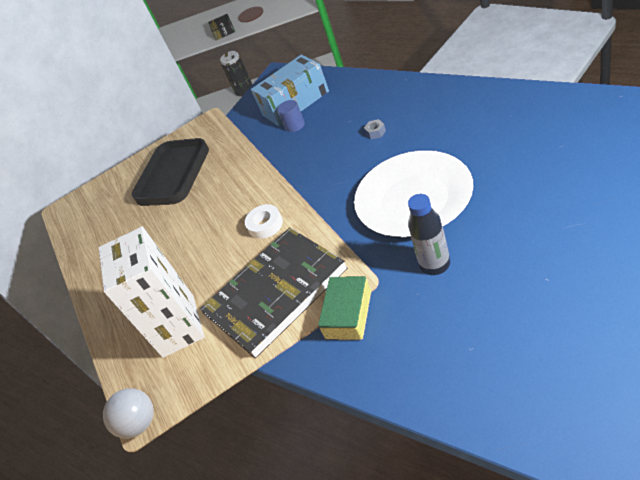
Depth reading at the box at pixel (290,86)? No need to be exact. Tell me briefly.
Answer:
Approximately 125 cm.
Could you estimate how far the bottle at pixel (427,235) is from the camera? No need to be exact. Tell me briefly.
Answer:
That's 86 cm.
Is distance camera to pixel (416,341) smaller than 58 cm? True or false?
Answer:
false
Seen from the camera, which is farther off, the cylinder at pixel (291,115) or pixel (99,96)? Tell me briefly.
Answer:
Pixel (99,96) is the farther one.
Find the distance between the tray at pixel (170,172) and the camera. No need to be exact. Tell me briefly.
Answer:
About 128 cm.
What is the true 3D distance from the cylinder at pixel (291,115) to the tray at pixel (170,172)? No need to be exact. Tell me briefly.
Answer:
roughly 27 cm
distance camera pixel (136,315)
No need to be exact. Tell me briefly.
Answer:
90 cm.
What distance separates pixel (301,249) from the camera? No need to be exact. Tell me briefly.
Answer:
101 cm or so.
